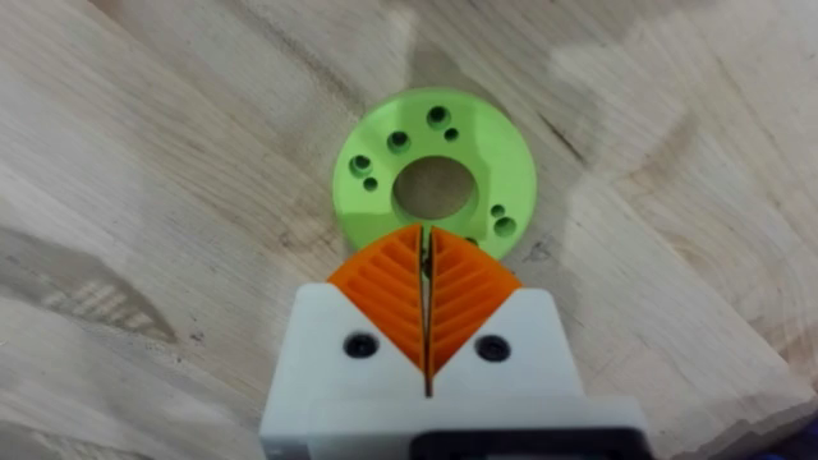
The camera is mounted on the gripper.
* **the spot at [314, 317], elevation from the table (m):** 0.121
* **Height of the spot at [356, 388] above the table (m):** 0.140
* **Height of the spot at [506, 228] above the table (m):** 0.016
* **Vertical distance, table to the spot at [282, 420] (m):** 0.148
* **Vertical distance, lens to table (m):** 0.206
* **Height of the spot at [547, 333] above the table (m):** 0.127
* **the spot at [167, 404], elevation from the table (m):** 0.000
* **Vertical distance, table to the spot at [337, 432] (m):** 0.152
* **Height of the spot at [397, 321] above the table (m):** 0.120
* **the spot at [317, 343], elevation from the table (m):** 0.129
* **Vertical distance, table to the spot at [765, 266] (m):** 0.000
